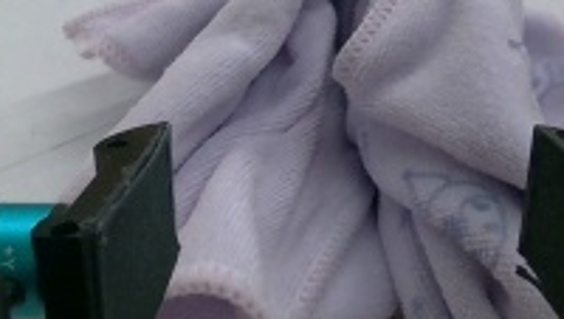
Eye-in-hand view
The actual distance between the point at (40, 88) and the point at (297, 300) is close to 14.9 cm.
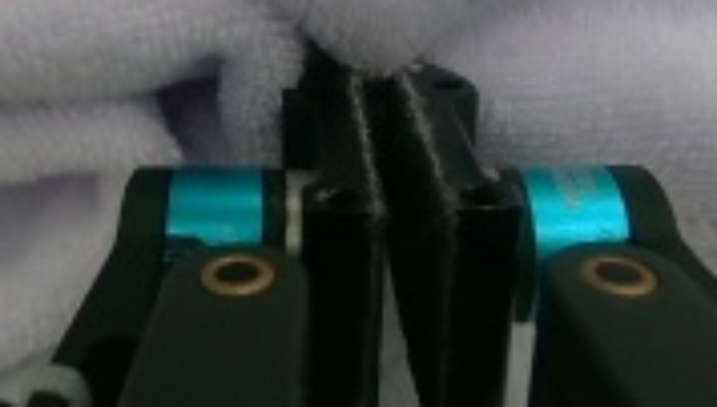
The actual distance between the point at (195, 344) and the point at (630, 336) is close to 3.0 cm.
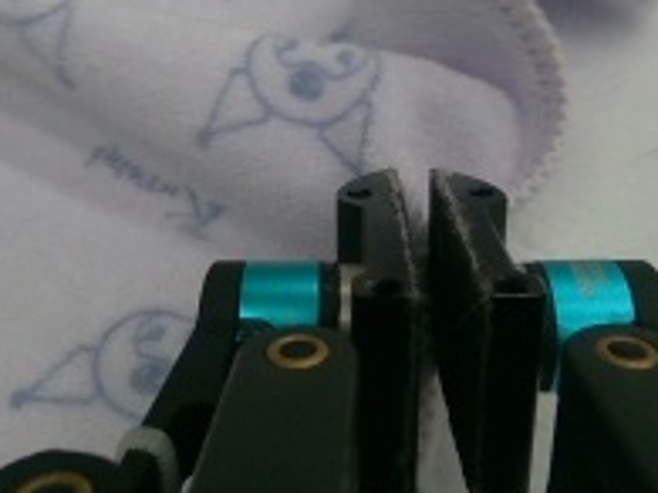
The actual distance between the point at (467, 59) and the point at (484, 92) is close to 0.7 cm.
